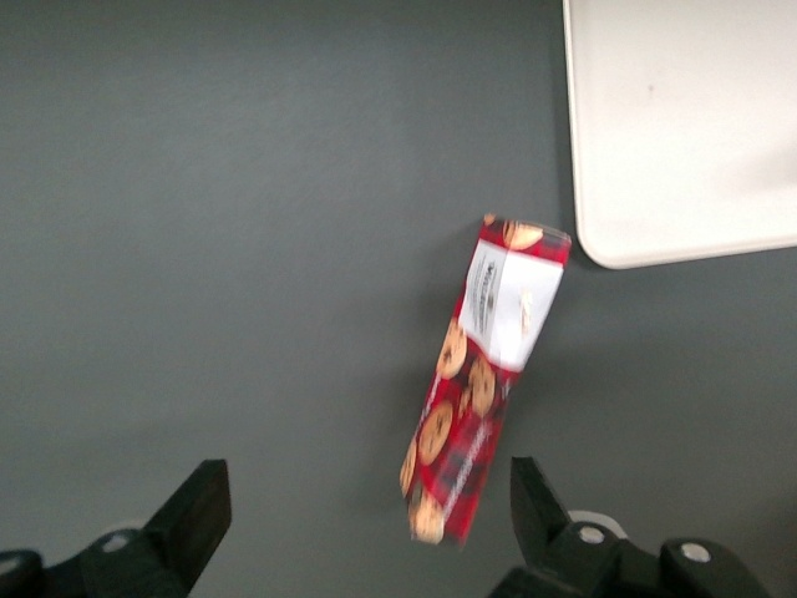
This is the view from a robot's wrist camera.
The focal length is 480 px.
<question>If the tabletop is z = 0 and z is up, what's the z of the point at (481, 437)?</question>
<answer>80 mm</answer>
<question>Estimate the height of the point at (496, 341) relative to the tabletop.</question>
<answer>79 mm</answer>
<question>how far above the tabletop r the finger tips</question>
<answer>239 mm</answer>
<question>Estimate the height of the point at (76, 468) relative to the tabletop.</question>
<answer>0 mm</answer>
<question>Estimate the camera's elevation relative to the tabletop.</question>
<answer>390 mm</answer>
